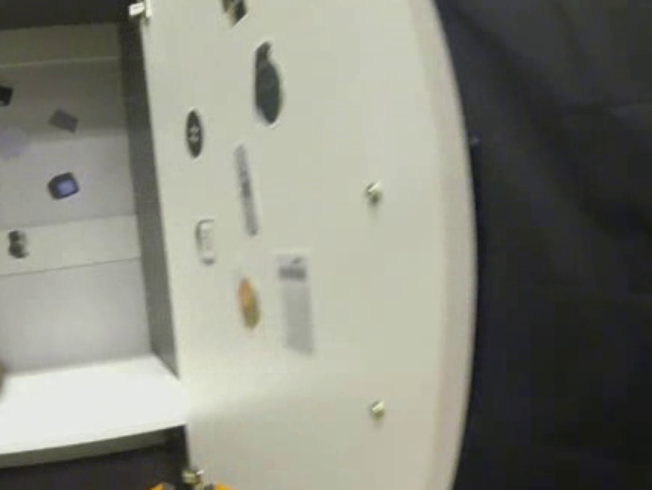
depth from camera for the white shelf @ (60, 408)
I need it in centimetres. 47.5
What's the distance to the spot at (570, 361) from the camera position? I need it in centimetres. 94.0
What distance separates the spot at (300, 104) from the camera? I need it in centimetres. 25.5
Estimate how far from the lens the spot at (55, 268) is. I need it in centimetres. 63.8
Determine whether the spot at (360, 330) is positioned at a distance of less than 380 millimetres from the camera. yes
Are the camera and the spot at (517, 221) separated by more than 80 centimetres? yes
